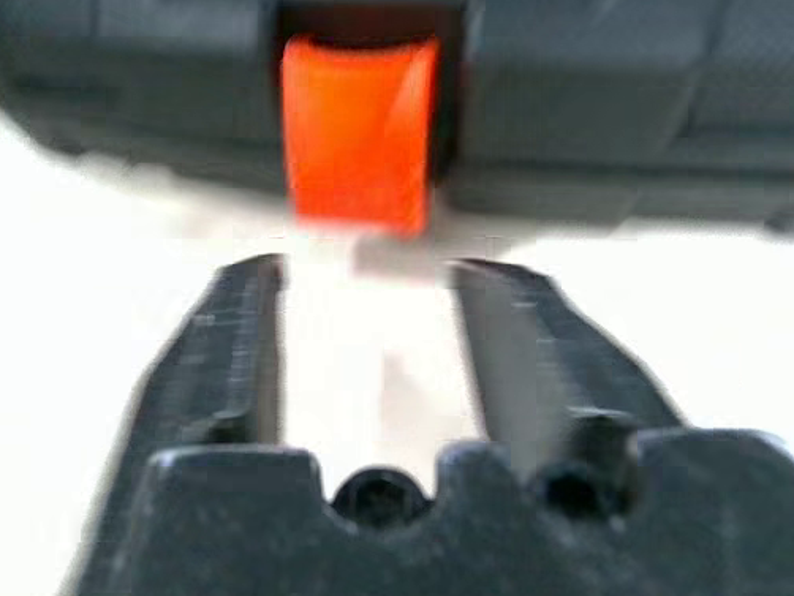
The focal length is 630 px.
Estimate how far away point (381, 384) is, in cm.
13.0
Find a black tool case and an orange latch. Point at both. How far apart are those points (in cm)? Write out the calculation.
Black tool case: pixel (638, 35), depth ≈ 9.9 cm
Orange latch: pixel (356, 106), depth ≈ 10.5 cm
Difference in the image plane ≈ 4.6 cm
Depth difference = 10.5 - 9.9 = 0.6 cm
Distance = sqrt(difference in the image plane^2 + depth difference^2) = sqrt(4.6^2 + 0.6^2) = 4.6 cm
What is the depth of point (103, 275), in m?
0.158
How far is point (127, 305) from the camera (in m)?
0.153
